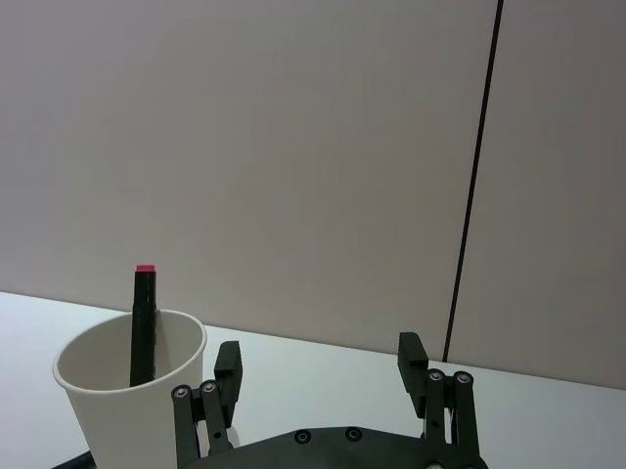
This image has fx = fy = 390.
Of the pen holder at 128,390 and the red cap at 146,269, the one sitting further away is the red cap.
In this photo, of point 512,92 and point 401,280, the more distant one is point 401,280.
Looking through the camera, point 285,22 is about 325mm away.
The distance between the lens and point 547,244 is 337mm.
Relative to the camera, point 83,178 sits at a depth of 436mm.
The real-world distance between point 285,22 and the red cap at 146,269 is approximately 232mm.
